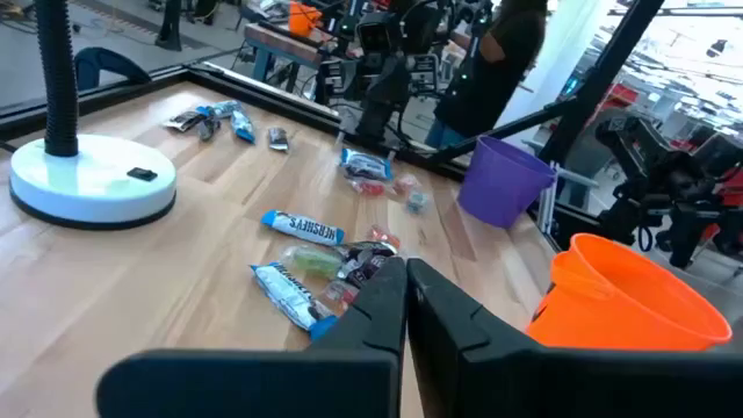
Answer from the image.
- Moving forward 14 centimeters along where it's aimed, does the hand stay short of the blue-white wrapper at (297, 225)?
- yes
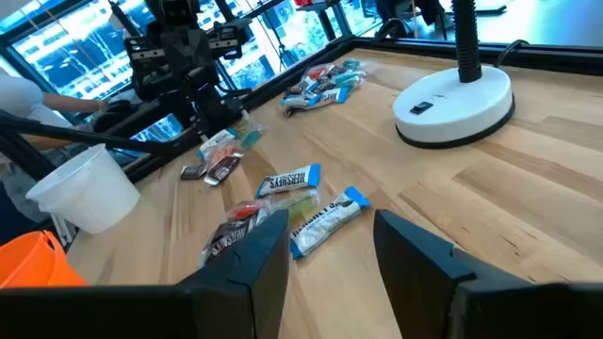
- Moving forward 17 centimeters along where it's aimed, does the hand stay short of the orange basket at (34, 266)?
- no
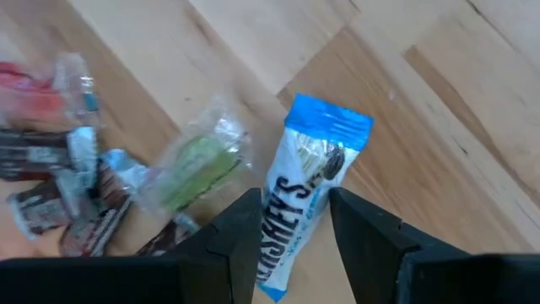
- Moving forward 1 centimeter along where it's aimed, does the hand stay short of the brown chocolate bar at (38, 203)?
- yes
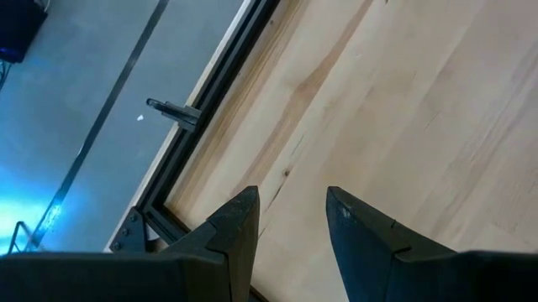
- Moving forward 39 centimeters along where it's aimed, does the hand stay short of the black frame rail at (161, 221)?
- no
